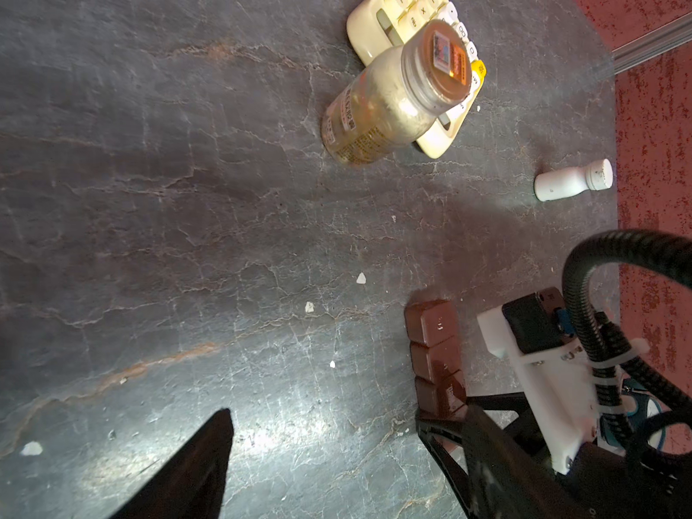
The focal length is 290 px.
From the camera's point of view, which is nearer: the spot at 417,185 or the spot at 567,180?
The spot at 417,185.
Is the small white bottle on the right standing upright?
No, the small white bottle is lying on its side.
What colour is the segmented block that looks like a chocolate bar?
It's brown.
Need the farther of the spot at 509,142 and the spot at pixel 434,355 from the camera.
The spot at 509,142.
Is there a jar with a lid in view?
Yes, there is.
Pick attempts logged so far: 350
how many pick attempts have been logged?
350 pick attempts have been logged so far.
